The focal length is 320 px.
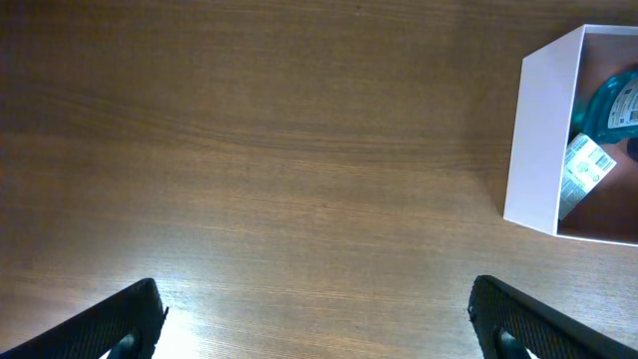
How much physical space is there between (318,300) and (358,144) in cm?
20.1

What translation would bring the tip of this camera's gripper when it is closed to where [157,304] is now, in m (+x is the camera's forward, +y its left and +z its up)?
(-0.001, 0.047, -0.003)

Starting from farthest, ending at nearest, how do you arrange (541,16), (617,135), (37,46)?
(37,46) → (541,16) → (617,135)

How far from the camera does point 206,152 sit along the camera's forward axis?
0.41m

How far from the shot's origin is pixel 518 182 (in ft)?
1.18

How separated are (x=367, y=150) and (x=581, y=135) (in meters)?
0.23

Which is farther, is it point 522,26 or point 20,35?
point 20,35

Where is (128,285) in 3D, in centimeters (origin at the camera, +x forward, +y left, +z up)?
(42.2, 25.3, -13.8)

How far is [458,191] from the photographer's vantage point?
388 mm

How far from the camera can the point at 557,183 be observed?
29.1 centimetres

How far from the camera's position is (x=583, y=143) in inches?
13.62

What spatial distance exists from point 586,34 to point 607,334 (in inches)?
13.58

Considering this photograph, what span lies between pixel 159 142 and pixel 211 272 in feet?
0.59

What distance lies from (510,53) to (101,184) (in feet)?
1.75

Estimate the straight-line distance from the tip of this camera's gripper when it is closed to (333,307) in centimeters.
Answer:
33.4

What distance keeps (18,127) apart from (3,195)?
0.310ft

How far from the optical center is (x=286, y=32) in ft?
1.29

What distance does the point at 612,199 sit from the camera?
37.4 cm

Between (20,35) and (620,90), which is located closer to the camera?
(620,90)

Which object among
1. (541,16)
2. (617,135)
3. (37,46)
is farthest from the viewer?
(37,46)

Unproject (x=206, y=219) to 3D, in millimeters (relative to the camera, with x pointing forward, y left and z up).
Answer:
(411, 144, -50)

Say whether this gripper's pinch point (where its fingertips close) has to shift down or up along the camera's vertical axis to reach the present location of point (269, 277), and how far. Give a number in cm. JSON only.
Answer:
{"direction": "down", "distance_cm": 8.9}

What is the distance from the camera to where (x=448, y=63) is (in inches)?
15.02

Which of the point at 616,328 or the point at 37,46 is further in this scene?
the point at 37,46

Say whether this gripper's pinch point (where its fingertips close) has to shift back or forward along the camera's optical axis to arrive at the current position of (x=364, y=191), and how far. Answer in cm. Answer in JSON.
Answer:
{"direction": "forward", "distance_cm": 30.0}

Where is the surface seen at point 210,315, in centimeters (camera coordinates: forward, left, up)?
(41.6, 14.2, -17.4)

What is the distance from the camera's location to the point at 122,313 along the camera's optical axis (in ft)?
0.25
